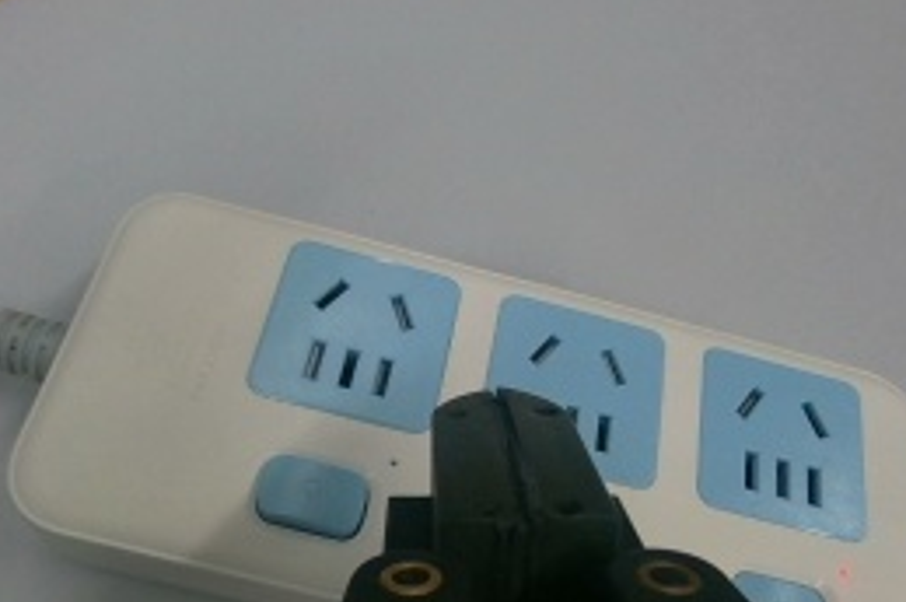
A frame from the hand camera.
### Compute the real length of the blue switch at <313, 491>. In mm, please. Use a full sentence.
In real life, the blue switch at <313, 491> is about 19 mm long.

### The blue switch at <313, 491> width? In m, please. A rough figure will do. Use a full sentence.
The physical width of the blue switch at <313, 491> comes out to 0.01 m.

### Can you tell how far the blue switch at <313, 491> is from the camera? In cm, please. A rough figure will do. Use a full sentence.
Relative to the camera, the blue switch at <313, 491> sits at a depth of 13 cm.

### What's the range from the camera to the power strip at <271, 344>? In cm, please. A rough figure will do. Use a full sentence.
The distance between the lens and the power strip at <271, 344> is 14 cm.

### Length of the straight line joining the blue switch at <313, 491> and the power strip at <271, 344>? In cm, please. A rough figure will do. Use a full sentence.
distance from the blue switch at <313, 491> to the power strip at <271, 344> is roughly 3 cm

